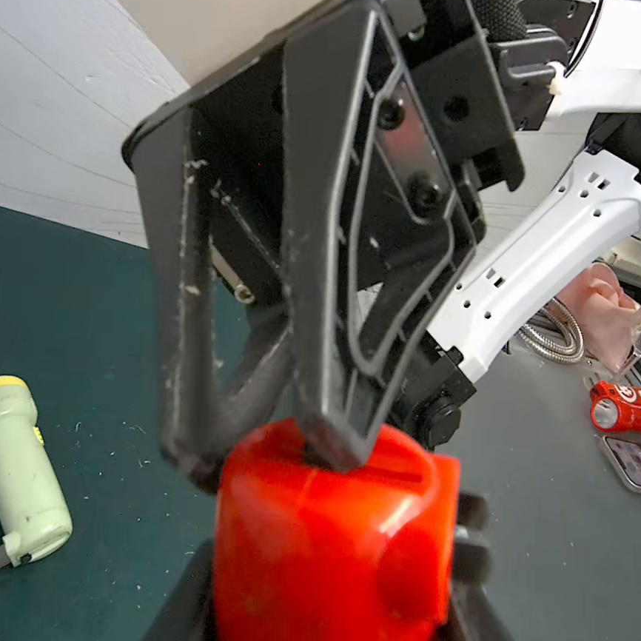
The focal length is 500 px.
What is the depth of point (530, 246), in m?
0.418
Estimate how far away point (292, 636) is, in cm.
6.9
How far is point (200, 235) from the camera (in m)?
0.104
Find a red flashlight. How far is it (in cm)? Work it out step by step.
Location: (326, 590)
Edges: (213, 580), (451, 597)
Span in pixels = √((451 − 213)² + (597 − 580)²) = 239 px
True span ≈ 3.5 cm
Distance from the camera = focal length × true span / span in pixels = 500 × 3.5 / 239 = 7.3 cm
